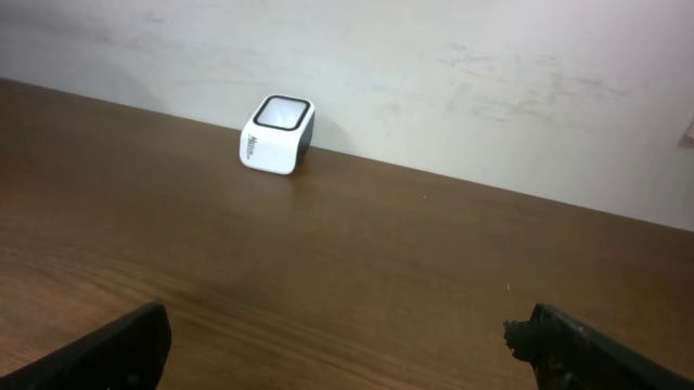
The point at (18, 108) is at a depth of 63.8 centimeters.
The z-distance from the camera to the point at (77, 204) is 41.1 centimeters.
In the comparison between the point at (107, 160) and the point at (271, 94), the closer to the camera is the point at (107, 160).
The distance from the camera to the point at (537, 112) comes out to 52.9 centimeters.
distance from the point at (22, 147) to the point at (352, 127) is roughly 50.2 centimeters
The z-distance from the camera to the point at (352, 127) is 61.9 centimeters.
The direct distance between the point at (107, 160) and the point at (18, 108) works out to 29.9 centimeters.
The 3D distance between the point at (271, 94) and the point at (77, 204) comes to 34.4 centimeters.
